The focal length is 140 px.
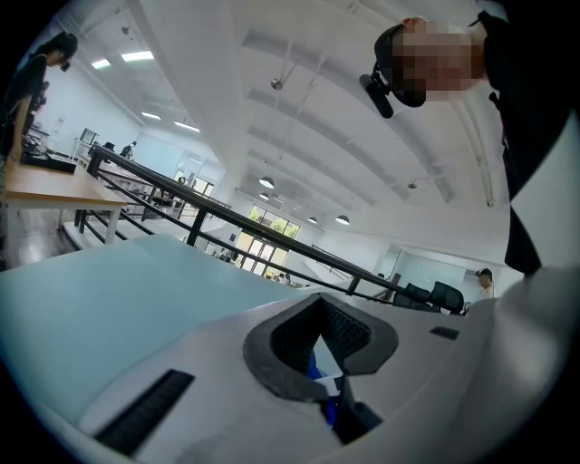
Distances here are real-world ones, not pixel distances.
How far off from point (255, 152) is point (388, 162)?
4483 mm

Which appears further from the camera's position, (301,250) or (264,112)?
(264,112)

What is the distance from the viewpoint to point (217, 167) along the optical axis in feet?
14.628

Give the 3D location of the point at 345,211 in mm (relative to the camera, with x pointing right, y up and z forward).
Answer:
(2808, 805, 6218)

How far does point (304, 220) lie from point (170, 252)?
6191 mm

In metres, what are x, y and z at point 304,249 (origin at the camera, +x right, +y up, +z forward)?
(0.125, -0.159, 1.000)

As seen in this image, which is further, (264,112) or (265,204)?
(265,204)

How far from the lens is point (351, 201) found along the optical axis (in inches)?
218.86

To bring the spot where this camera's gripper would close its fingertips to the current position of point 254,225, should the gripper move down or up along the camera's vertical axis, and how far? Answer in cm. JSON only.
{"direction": "up", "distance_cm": 7.5}

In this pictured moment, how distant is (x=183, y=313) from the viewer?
253mm

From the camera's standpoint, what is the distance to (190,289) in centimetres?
35.2

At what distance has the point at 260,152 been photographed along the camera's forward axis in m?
4.682

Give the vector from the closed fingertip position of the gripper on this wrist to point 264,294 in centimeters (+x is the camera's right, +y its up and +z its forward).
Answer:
(-11.0, -24.3, 45.3)

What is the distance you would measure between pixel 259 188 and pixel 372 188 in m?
4.561

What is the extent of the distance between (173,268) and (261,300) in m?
0.353

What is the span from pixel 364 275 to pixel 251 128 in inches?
188.03

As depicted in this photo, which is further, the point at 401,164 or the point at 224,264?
the point at 401,164

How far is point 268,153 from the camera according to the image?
4542mm

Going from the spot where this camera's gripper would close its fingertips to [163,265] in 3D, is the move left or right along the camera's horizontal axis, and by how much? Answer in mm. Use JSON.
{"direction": "left", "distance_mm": 437}

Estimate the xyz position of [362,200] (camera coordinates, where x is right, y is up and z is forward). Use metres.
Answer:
(2.927, 1.083, 4.889)

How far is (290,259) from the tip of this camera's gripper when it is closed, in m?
6.206

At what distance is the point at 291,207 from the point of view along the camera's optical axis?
6.290 metres

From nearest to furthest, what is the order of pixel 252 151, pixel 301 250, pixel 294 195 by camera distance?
pixel 301 250
pixel 252 151
pixel 294 195

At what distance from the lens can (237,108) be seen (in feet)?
8.627

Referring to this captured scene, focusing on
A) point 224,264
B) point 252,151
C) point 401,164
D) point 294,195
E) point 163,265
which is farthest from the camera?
point 294,195

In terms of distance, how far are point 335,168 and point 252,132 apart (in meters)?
2.910

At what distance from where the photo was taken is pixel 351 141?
113.83 inches
